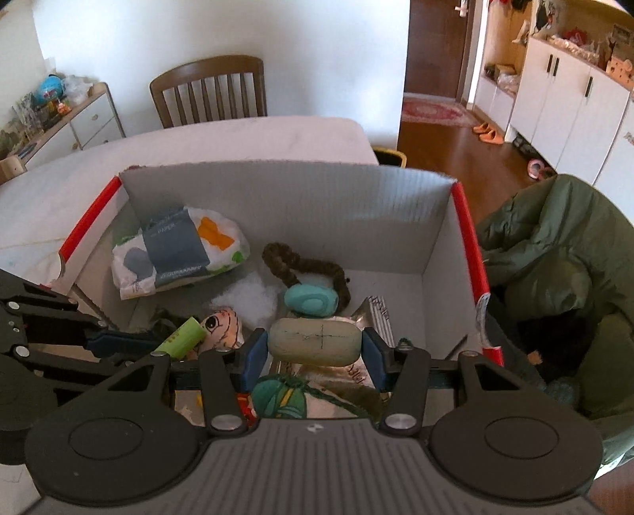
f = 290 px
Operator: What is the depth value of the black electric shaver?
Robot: This image doesn't seem to have a black electric shaver in it.
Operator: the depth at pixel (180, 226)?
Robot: Approximately 0.214 m.
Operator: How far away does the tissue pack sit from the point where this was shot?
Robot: Close to 0.212 m.
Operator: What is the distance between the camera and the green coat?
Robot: It's about 0.374 m away.
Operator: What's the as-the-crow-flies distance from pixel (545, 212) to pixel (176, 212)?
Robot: Close to 0.541 m.
